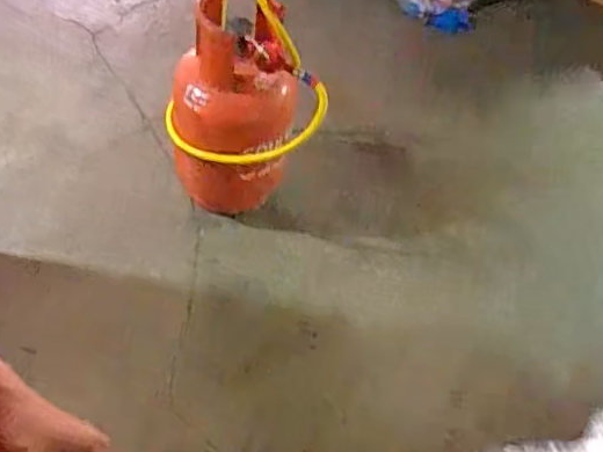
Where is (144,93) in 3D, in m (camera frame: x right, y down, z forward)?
(-0.445, -0.374, 1.912)

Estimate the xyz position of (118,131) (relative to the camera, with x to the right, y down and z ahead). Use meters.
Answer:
(-0.501, -0.258, 1.846)

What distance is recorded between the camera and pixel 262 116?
1.521 m

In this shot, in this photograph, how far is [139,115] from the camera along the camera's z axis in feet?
6.081

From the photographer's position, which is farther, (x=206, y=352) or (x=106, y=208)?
(x=106, y=208)

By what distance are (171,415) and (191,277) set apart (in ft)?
1.167

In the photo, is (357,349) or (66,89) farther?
(66,89)

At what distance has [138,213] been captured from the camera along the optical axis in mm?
1768

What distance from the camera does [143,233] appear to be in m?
1.745

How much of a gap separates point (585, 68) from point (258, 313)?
1506mm

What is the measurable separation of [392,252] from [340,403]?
1.295ft

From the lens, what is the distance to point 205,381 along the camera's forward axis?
1587mm

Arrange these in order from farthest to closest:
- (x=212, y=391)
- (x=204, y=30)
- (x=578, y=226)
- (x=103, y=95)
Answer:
(x=103, y=95), (x=578, y=226), (x=212, y=391), (x=204, y=30)

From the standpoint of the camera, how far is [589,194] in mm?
2002

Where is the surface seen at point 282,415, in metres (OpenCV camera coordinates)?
(-0.047, 0.455, 1.606)

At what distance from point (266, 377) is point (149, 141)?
2.304 feet

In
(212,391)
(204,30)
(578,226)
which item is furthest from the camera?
(578,226)

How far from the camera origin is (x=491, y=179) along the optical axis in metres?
1.982

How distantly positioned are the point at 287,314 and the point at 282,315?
0.038 ft

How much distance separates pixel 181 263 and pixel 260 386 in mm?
379

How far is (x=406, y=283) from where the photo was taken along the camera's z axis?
1.703 metres

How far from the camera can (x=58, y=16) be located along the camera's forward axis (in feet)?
6.893

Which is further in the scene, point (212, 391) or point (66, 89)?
point (66, 89)
